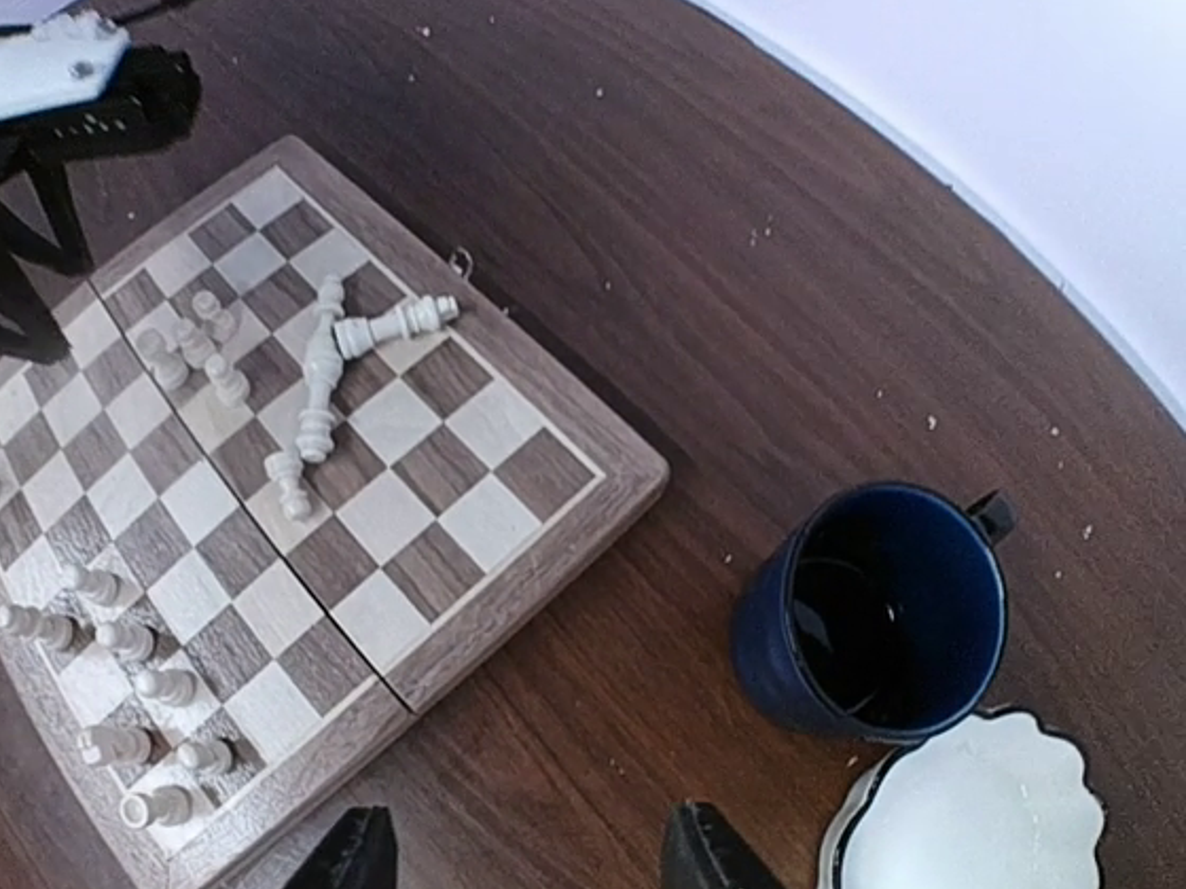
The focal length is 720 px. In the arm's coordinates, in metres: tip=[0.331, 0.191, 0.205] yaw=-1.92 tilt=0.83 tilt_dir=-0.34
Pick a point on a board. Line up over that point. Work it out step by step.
Board: at (477, 479)
Where the gripper would land: (534, 789)
Error right in the image ~ -0.020 m
Error up in the image ~ 0.123 m
Image right, in the arm's axes = (cos(yaw), sin(yaw)) = (cos(-1.92), sin(-1.92)) = (-0.342, -0.940)
Image up, in the arm's axes = (-sin(yaw), cos(yaw)) = (0.940, -0.342)
Move = error right * image right + error up * image up = -0.020 * (-0.342, -0.940) + 0.123 * (0.940, -0.342) = (0.122, -0.023) m
New position = tip + move = (0.331, 0.191) + (0.122, -0.023) = (0.453, 0.168) m
Length of the move = sqrt(0.122**2 + (-0.023)**2) = 0.124 m
Already lined up (within 0.02 m)? 0.124 >= 0.02, so no
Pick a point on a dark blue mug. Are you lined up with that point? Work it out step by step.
Dark blue mug: at (869, 631)
Where the gripper would land: (534, 789)
Error right in the image ~ 0.145 m
Error up in the image ~ 0.056 m
Image right, in the arm's axes = (cos(yaw), sin(yaw)) = (cos(-1.92), sin(-1.92)) = (-0.342, -0.940)
Image up, in the arm's axes = (-sin(yaw), cos(yaw)) = (0.940, -0.342)
Move = error right * image right + error up * image up = 0.145 * (-0.342, -0.940) + 0.056 * (0.940, -0.342) = (0.003, -0.155) m
New position = tip + move = (0.331, 0.191) + (0.003, -0.155) = (0.334, 0.036) m
Length of the move = sqrt(0.003**2 + (-0.155)**2) = 0.155 m
Lined up (within 0.02 m)? 0.155 >= 0.02, so no
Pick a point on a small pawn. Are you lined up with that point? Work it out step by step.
Small pawn: at (166, 367)
Where the gripper would land: (534, 789)
Error right in the image ~ -0.173 m
Error up in the image ~ 0.182 m
Image right, in the arm's axes = (cos(yaw), sin(yaw)) = (cos(-1.92), sin(-1.92)) = (-0.342, -0.940)
Image up, in the arm's axes = (-sin(yaw), cos(yaw)) = (0.940, -0.342)
Move = error right * image right + error up * image up = -0.173 * (-0.342, -0.940) + 0.182 * (0.940, -0.342) = (0.230, 0.100) m
New position = tip + move = (0.331, 0.191) + (0.230, 0.100) = (0.561, 0.291) m
Length of the move = sqrt(0.230**2 + 0.100**2) = 0.251 m
Lined up (within 0.02 m)? 0.251 >= 0.02, so no
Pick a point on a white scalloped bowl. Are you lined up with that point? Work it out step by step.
White scalloped bowl: at (958, 856)
Where the gripper would land: (534, 789)
Error right in the image ~ 0.183 m
Error up in the image ~ -0.050 m
Image right, in the arm's axes = (cos(yaw), sin(yaw)) = (cos(-1.92), sin(-1.92)) = (-0.342, -0.940)
Image up, in the arm's axes = (-sin(yaw), cos(yaw)) = (0.940, -0.342)
Move = error right * image right + error up * image up = 0.183 * (-0.342, -0.940) + (-0.050) * (0.940, -0.342) = (-0.110, -0.155) m
New position = tip + move = (0.331, 0.191) + (-0.110, -0.155) = (0.221, 0.036) m
Length of the move = sqrt((-0.110)**2 + (-0.155)**2) = 0.190 m
Lined up (within 0.02 m)? 0.190 >= 0.02, so no
